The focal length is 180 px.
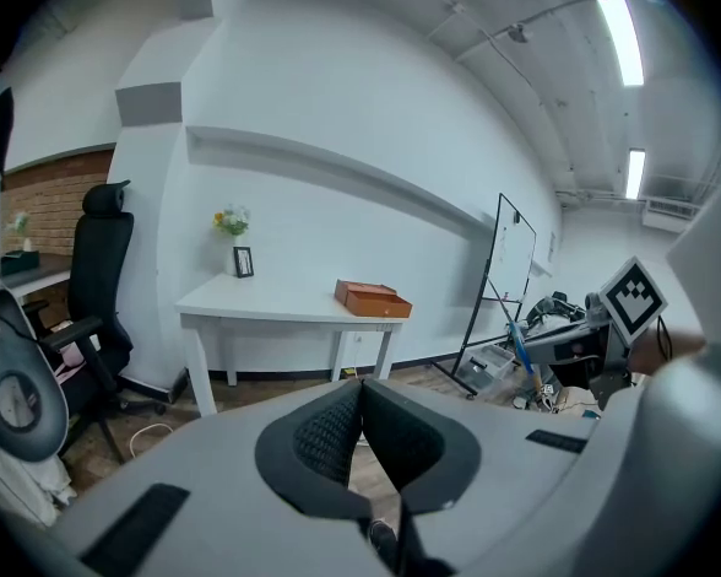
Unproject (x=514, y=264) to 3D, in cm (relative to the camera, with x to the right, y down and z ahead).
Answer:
(119.6, -19.0, 119.4)

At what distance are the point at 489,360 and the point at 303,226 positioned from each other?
1.871 m

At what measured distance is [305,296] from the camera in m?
0.510

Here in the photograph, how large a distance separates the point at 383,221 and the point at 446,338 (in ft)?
3.906

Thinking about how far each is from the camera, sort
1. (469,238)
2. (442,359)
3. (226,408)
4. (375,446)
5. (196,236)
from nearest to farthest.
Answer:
(375,446) < (196,236) < (226,408) < (469,238) < (442,359)

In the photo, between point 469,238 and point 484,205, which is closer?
point 484,205

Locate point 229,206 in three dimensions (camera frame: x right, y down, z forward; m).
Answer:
(-0.509, -0.322, 0.602)

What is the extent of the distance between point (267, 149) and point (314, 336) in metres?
0.998

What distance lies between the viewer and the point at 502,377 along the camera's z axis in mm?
1441

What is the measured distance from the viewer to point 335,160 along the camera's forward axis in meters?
0.706

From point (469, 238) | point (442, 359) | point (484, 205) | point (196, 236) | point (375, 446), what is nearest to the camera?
point (375, 446)

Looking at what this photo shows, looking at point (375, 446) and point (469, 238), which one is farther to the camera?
point (469, 238)

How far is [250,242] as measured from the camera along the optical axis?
0.685 metres

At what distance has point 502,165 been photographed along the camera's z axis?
3.635ft

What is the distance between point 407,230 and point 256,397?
1.291 metres

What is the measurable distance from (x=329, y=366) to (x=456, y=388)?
1055 mm

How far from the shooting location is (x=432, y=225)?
3.502 feet

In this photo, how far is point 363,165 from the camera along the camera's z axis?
0.722 meters

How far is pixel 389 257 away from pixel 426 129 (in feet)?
2.351

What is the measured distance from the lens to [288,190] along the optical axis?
2.262 feet

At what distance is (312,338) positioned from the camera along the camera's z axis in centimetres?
109.1

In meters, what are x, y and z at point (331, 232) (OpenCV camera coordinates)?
(-0.132, -0.257, 0.825)
